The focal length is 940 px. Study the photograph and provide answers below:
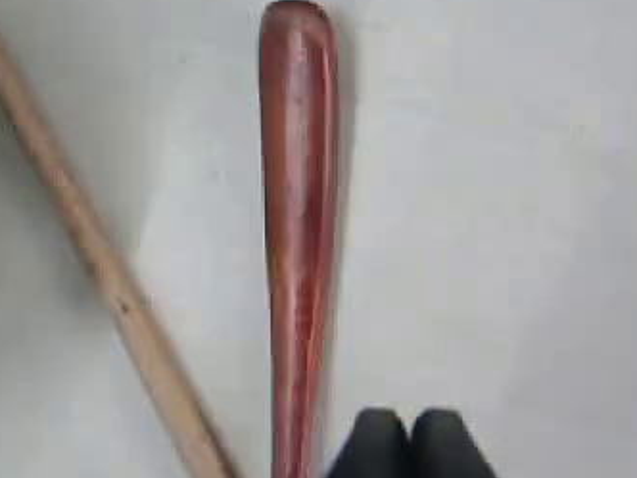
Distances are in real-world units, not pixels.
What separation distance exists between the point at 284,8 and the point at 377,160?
33mm

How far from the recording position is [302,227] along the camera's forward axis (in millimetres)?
182

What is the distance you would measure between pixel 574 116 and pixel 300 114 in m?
0.050

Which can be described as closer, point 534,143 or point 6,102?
point 534,143

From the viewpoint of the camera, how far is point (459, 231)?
0.581 feet

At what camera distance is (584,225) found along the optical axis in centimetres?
17.0

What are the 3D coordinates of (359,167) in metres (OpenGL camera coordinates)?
(0.008, 0.014, -0.180)

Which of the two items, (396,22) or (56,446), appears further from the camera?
(56,446)

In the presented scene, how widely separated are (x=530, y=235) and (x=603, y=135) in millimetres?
22

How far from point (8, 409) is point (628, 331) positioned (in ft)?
0.428

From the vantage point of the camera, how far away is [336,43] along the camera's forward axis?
17.7 cm

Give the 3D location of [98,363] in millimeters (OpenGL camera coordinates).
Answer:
(-46, -26, -202)

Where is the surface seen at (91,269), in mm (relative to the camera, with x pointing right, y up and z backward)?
(-47, -6, -199)

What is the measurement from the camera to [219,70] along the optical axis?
0.606 ft

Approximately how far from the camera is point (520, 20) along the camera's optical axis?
6.56 inches

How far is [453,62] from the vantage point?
6.75 inches

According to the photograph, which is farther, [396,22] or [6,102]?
[6,102]

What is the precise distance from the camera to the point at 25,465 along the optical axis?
0.210m

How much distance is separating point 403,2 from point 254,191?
0.152 feet

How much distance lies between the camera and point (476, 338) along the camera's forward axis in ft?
0.590

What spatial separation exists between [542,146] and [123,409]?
102 millimetres
